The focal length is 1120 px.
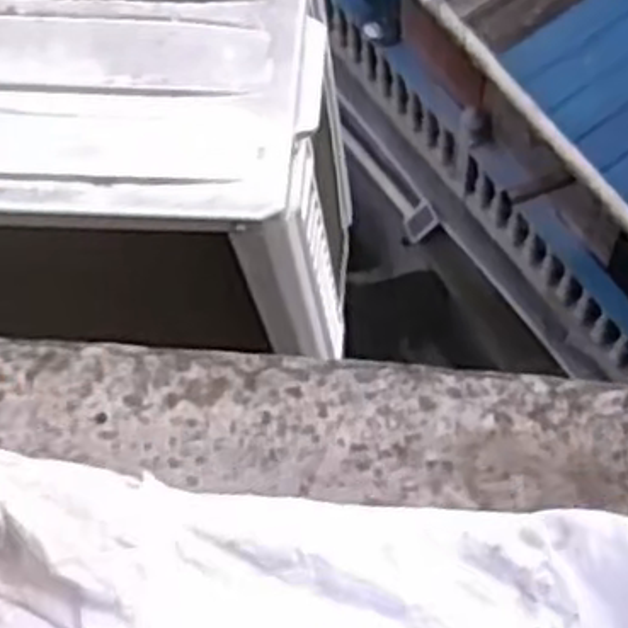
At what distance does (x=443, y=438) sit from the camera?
1.702ft

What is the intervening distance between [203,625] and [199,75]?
456mm

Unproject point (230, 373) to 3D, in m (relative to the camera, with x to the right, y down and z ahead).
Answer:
(-0.039, 0.028, 0.548)

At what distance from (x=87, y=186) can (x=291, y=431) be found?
1.118 ft

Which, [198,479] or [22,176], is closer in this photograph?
[198,479]

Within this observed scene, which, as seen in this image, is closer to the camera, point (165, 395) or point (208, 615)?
point (208, 615)

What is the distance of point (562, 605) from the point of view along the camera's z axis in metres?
0.44

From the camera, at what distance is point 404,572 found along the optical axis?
458 millimetres

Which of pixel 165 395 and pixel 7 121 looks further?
pixel 7 121

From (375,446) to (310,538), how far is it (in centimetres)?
6.0

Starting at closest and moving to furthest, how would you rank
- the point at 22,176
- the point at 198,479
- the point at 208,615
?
the point at 208,615 < the point at 198,479 < the point at 22,176

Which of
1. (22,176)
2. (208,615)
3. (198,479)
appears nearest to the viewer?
(208,615)

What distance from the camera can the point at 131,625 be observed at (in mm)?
454

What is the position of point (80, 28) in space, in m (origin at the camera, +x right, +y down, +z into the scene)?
(-0.171, -0.211, 0.829)

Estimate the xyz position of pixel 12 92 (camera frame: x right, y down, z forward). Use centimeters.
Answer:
(-21.5, -15.9, 81.6)

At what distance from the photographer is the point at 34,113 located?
79.8 centimetres

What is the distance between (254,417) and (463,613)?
140 mm

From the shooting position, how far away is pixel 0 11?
0.84 meters

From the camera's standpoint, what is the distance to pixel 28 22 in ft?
2.73

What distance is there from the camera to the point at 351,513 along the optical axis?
48.3 centimetres

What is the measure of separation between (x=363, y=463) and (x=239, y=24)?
0.43 metres

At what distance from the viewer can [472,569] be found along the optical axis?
1.492 ft

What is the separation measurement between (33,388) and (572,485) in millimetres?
254
